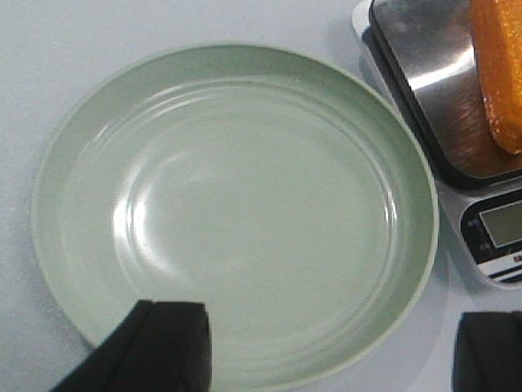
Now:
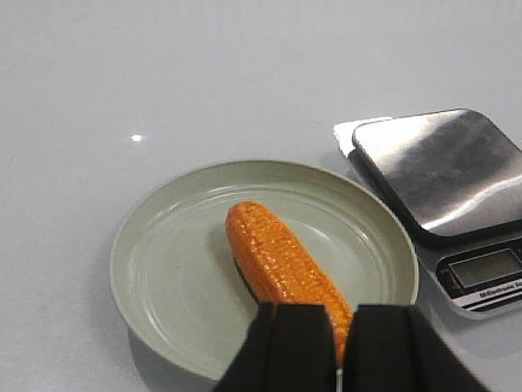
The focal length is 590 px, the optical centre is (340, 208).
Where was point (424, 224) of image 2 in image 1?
[453, 155]
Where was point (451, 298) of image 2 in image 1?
[477, 263]
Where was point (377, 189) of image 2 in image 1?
[396, 95]
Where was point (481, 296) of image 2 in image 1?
[515, 260]
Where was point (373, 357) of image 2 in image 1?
on the gripper
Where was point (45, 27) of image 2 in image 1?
out of view
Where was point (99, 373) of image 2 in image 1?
[28, 346]
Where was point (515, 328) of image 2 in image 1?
out of view
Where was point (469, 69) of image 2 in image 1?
out of view
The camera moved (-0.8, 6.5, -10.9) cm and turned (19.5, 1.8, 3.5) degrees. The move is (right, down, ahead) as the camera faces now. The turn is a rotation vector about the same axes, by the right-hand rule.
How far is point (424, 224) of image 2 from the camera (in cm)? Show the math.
Match in image 1: (453, 155)
Lens distortion: small
With the camera's turn undone = (453, 155) rotated by (-19.5, -1.8, -3.5) degrees = (439, 352)
Disparity in y = 352 - 224 = 128 px
Pixels from centre = 352 - 208 = 144 px
Depth = (focal length * move down - pixels from centre * move ahead) / disparity = (590 * 6.5 - 144 * (-10.9)) / 128 = (3835 - (-1569.6)) / 128 = 5404.6 / 128 = 42.2 cm
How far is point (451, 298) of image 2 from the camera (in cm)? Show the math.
Match in image 1: (477, 263)
Lens distortion: small
With the camera's turn undone = (477, 263) rotated by (-19.5, -1.8, -3.5) degrees = (479, 470)
Disparity in y = 470 - 298 = 172 px
Pixels from centre = 470 - 208 = 262 px
Depth = (focal length * move down - pixels from centre * move ahead) / disparity = (590 * 6.5 - 262 * (-10.9)) / 172 = (3835 - (-2855.8)) / 172 = 6690.8 / 172 = 38.9 cm
